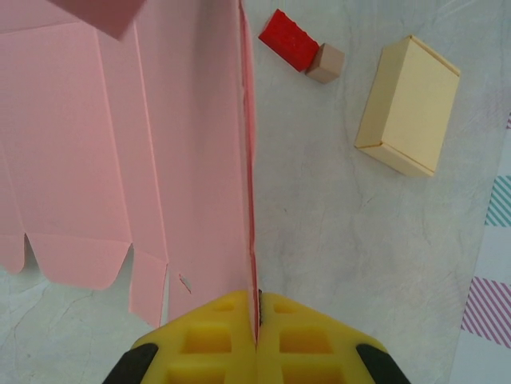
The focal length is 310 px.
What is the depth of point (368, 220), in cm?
42.1
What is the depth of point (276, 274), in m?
0.366
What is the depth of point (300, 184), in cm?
37.7
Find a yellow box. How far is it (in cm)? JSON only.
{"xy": [403, 126], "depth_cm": 38.7}
